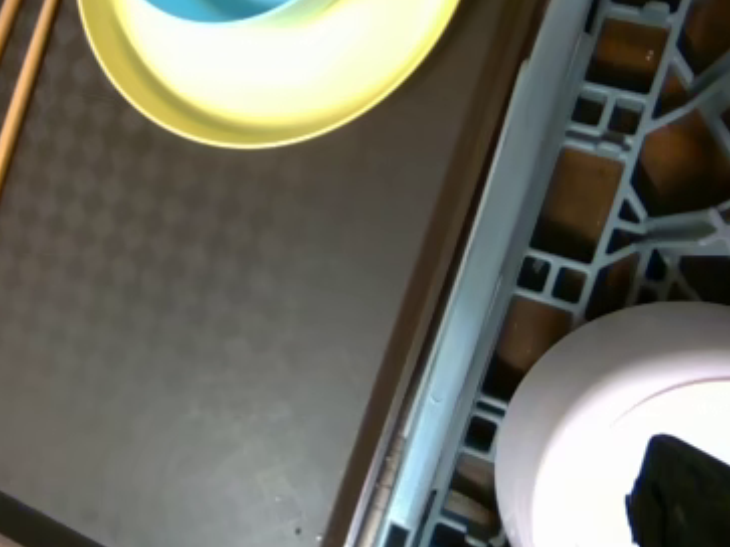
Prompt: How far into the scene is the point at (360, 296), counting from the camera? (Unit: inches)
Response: 11.4 in.

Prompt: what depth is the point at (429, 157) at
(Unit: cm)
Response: 28.3 cm.

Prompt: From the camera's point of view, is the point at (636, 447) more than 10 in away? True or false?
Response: False.

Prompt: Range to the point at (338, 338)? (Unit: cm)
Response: 29.3 cm.

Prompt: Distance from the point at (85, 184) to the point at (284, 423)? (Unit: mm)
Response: 155 mm.

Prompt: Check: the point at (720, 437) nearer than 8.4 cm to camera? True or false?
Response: False.

